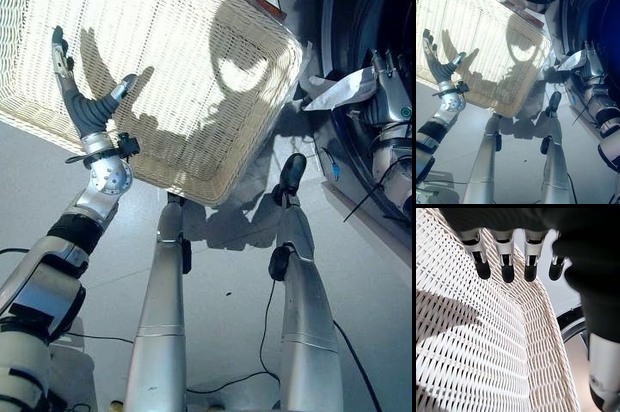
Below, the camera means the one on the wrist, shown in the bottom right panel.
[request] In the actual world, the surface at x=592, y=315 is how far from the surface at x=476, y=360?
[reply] ~13.6 centimeters
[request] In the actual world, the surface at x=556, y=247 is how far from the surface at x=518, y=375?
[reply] ~19.0 centimeters
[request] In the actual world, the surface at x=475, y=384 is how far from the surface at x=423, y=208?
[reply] ~21.3 centimeters
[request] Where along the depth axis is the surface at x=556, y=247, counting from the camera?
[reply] It's about 6.3 centimeters away.
